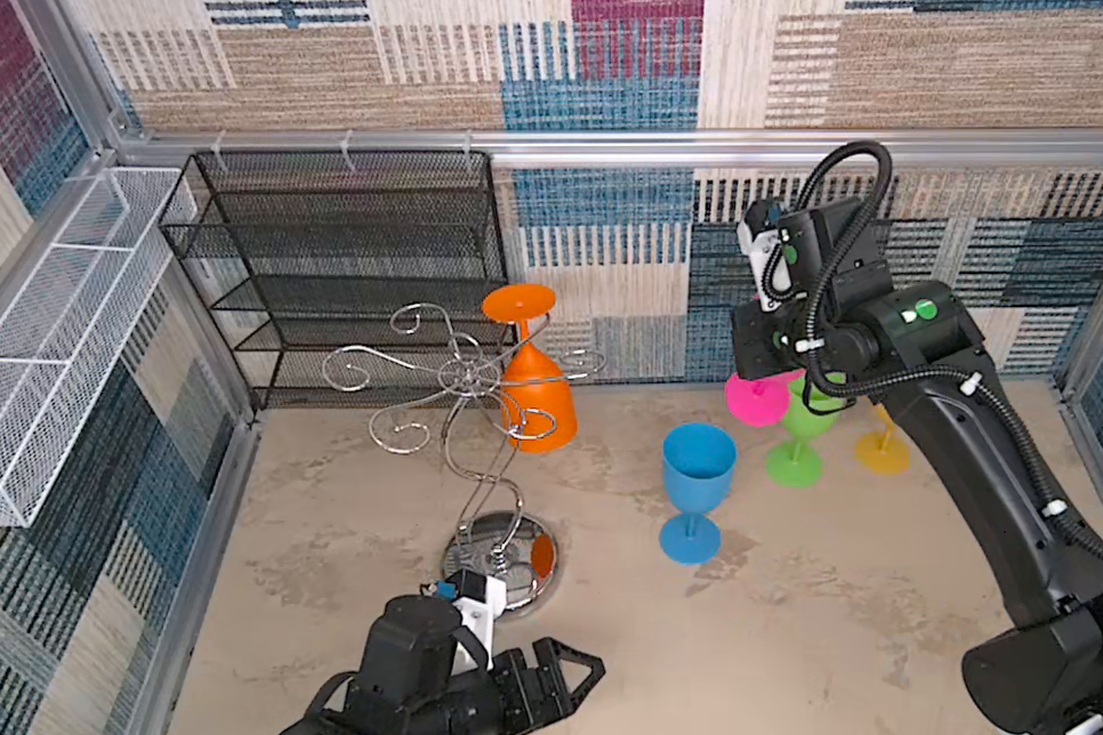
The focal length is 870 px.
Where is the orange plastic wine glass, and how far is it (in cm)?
(539, 408), 93.6 cm
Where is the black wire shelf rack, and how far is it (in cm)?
(327, 277), 112.2 cm
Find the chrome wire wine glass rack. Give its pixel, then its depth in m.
(473, 385), 0.797 m
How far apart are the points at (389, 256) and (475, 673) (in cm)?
64.7
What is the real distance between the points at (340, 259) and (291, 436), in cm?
26.7
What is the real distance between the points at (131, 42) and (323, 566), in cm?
59.3
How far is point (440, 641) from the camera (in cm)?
61.4
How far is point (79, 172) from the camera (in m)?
0.913
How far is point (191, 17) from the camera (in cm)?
86.1
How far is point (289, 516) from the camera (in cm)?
110.5
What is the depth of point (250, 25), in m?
0.871
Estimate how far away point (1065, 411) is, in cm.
125.0
